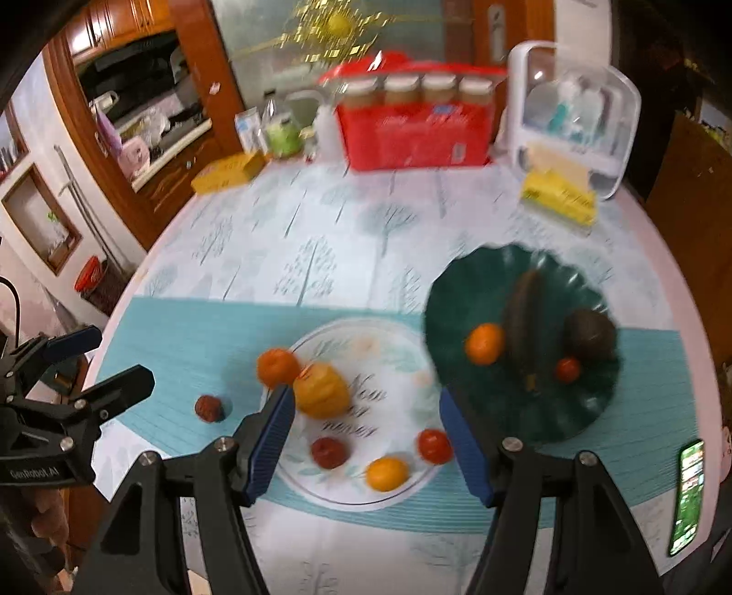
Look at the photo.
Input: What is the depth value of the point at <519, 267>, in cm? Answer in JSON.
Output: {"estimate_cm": 30.9}
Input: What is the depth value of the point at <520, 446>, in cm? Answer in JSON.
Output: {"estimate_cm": 7.1}
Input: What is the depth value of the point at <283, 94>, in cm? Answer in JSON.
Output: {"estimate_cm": 46.4}
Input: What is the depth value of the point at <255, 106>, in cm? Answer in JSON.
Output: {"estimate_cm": 55.0}
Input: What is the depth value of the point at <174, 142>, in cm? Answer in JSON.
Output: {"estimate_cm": 112.0}
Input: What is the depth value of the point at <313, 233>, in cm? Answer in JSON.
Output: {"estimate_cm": 41.6}
